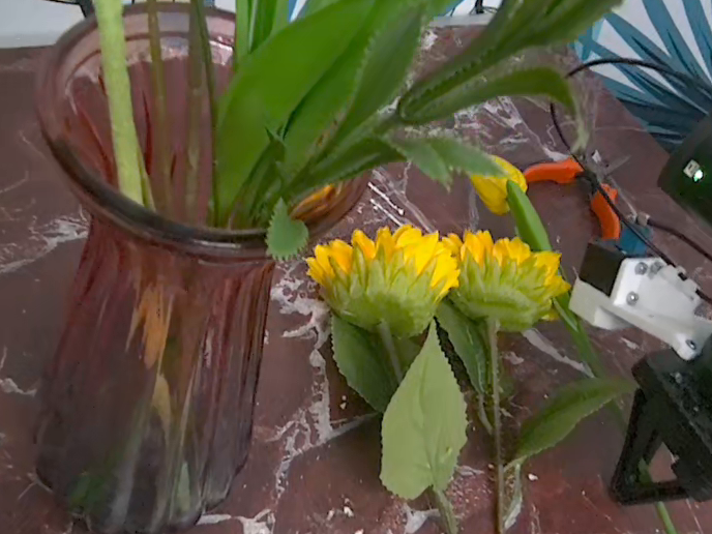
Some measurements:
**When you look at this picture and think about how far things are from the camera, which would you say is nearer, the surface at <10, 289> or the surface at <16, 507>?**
The surface at <16, 507>

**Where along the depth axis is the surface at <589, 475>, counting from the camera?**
~0.450 metres

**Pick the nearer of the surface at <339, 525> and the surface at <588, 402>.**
The surface at <339, 525>

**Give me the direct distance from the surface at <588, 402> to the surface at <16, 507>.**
~0.325 metres

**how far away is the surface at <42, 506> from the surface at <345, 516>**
~0.153 metres

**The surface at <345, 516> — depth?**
~0.378 metres

